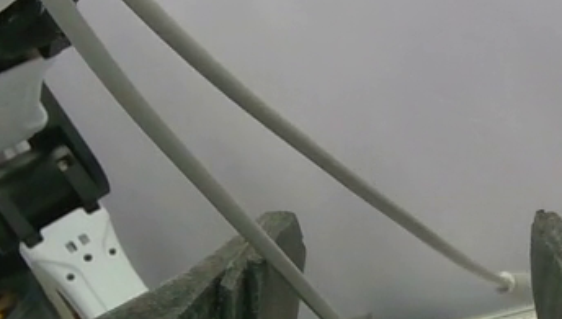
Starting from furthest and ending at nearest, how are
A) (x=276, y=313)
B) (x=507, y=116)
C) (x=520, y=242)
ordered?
(x=520, y=242)
(x=507, y=116)
(x=276, y=313)

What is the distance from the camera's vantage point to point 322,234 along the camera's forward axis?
2.719ft

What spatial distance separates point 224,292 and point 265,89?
670 millimetres

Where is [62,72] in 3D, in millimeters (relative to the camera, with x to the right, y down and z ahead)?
(-226, -94, 821)

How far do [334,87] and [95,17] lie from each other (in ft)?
0.83

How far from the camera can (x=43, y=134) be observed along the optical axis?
0.59 m

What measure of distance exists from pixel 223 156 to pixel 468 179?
271mm

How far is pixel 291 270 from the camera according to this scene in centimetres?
14.0

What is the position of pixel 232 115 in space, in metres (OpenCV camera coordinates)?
(-0.047, -0.048, 0.789)

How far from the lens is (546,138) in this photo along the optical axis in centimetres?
71.1

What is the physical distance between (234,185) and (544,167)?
345 mm

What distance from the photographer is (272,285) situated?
125 mm

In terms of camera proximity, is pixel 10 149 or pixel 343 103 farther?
pixel 343 103

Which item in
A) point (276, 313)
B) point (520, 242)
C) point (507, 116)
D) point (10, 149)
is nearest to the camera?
point (276, 313)

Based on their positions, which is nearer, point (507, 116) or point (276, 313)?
point (276, 313)

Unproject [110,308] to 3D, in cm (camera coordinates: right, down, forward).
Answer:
(-12.4, 11.2, 58.0)

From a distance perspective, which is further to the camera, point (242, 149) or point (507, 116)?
point (242, 149)

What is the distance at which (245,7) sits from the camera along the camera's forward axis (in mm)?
733

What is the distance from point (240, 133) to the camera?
79.6 centimetres

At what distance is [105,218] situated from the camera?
1.978 feet

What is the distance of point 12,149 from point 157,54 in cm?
23.5

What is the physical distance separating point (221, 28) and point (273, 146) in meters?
0.14

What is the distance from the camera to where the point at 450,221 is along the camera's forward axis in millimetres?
782
